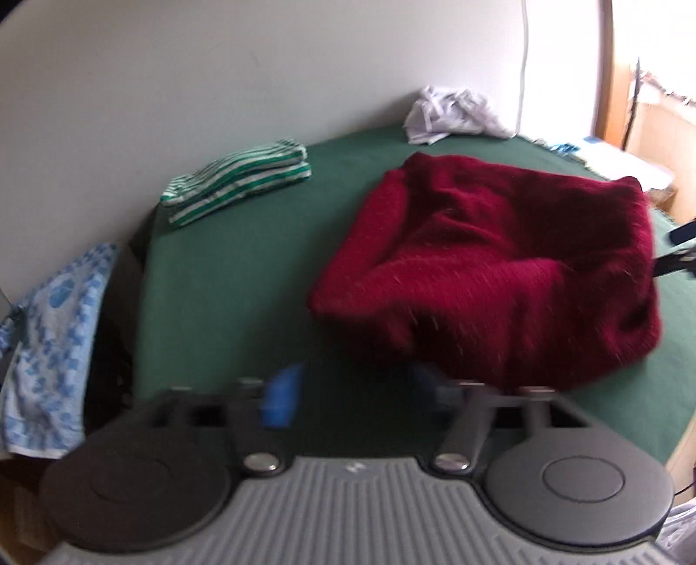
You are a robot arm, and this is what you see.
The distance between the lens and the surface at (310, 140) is 67.4 centimeters.
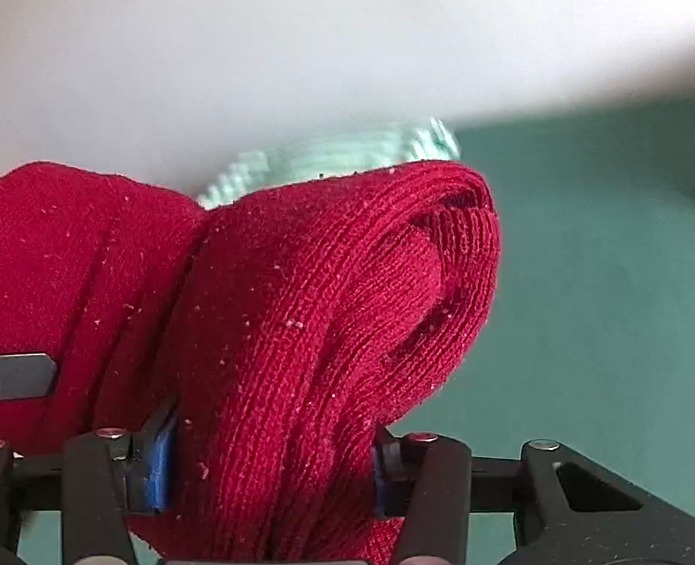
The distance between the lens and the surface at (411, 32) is 50.2 centimeters.
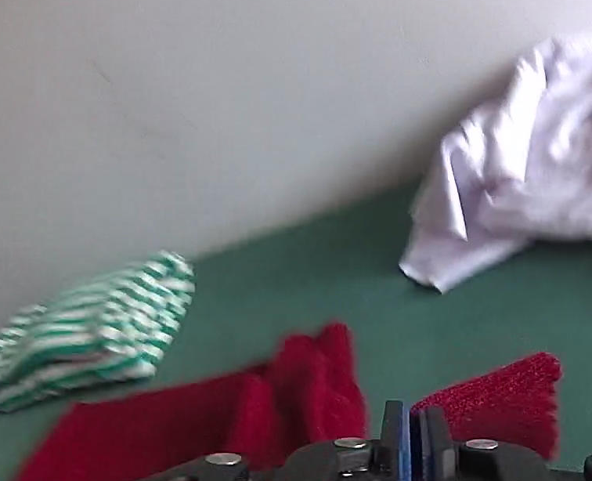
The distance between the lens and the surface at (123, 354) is 46.4 centimeters.
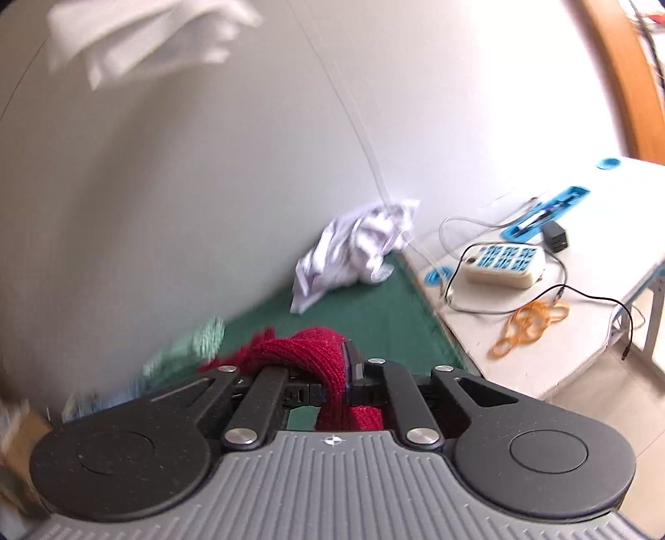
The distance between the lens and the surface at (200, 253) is 76.5 centimeters.
